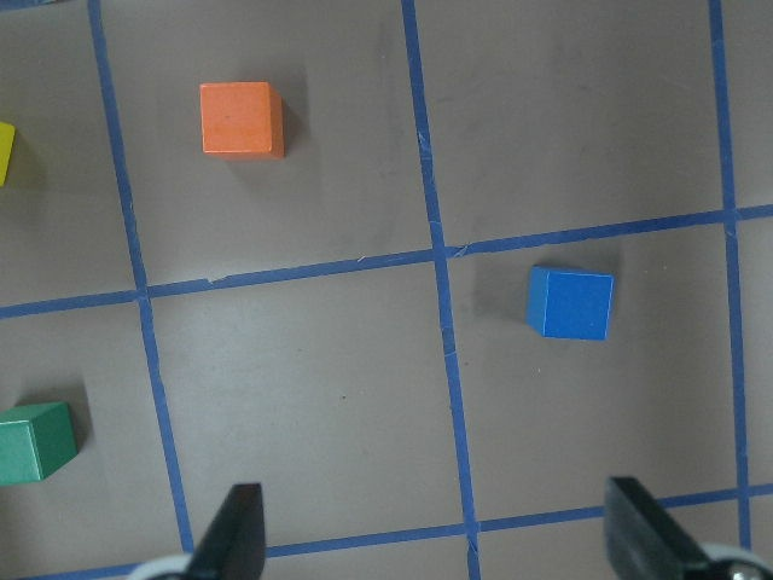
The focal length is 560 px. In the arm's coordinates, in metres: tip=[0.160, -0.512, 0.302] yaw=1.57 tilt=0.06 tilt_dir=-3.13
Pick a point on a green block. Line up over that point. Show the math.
Green block: at (36, 431)
Going straight down, the gripper lands at: (405, 340)
Gap right in the image ≈ -0.283 m
Gap up in the image ≈ -0.058 m
Image right, in the arm's axes = (cos(yaw), sin(yaw)) = (cos(1.57), sin(1.57)) = (0.001, 1.000)
Image up, in the arm's axes = (-sin(yaw), cos(yaw)) = (-1.000, 0.001)
Move = gap right × image right + gap up × image up = -0.283 × (0.001, 1.000) + (-0.058) × (-1.000, 0.001) = (0.058, -0.283) m
New position = tip + move = (0.160, -0.512) + (0.058, -0.283) = (0.218, -0.795) m
Distance to move = √(0.058² + (-0.283)²) = 0.289 m
Already lined up (within 0.02 m)? 0.289 ≥ 0.02, so no
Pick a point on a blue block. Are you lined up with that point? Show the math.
Blue block: at (570, 301)
Going straight down, the gripper lands at: (405, 340)
Gap right in the image ≈ 0.119 m
Gap up in the image ≈ 0.034 m
Image right, in the arm's axes = (cos(yaw), sin(yaw)) = (cos(1.57), sin(1.57)) = (0.001, 1.000)
Image up, in the arm's axes = (-sin(yaw), cos(yaw)) = (-1.000, 0.001)
Move = gap right × image right + gap up × image up = 0.119 × (0.001, 1.000) + 0.034 × (-1.000, 0.001) = (-0.034, 0.119) m
New position = tip + move = (0.160, -0.512) + (-0.034, 0.119) = (0.126, -0.393) m
Distance to move = √((-0.034)² + 0.119²) = 0.124 m
Lined up (within 0.02 m)? 0.124 ≥ 0.02, so no
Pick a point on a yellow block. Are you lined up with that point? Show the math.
Yellow block: at (6, 129)
Going straight down, the gripper lands at: (405, 340)
Gap right in the image ≈ -0.302 m
Gap up in the image ≈ 0.173 m
Image right, in the arm's axes = (cos(yaw), sin(yaw)) = (cos(1.57), sin(1.57)) = (0.001, 1.000)
Image up, in the arm's axes = (-sin(yaw), cos(yaw)) = (-1.000, 0.001)
Move = gap right × image right + gap up × image up = -0.302 × (0.001, 1.000) + 0.173 × (-1.000, 0.001) = (-0.173, -0.302) m
New position = tip + move = (0.160, -0.512) + (-0.173, -0.302) = (-0.013, -0.814) m
Distance to move = √((-0.173)² + (-0.302)²) = 0.348 m
Lined up (within 0.02 m)? 0.348 ≥ 0.02, so no
